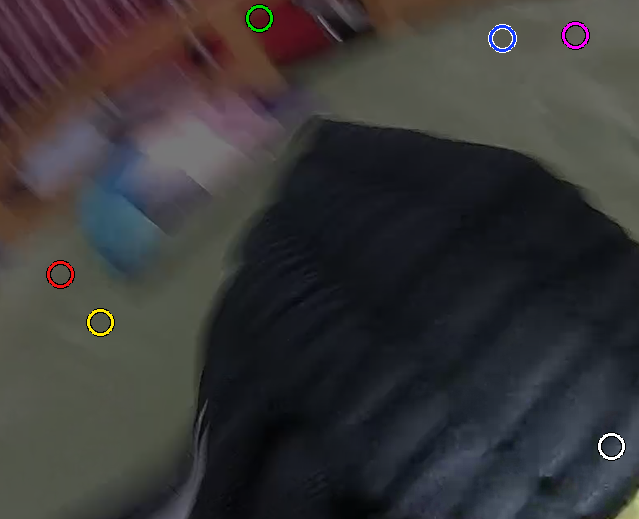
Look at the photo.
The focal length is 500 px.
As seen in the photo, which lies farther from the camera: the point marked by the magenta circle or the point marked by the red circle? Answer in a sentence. I think the point marked by the red circle.
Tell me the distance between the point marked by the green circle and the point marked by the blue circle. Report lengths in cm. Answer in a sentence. It's about 149.1 cm.
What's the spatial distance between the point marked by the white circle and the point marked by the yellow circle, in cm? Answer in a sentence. That's roughly 53.5 cm.
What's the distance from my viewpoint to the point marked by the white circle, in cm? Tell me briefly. 6.8 cm from the camera.
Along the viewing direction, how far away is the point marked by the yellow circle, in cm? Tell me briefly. Roughly 51.7 cm.
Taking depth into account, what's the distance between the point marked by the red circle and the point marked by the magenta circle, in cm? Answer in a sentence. I'd say 88.9 cm.
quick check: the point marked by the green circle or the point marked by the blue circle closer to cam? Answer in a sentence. Pretty sure it's the point marked by the blue circle.
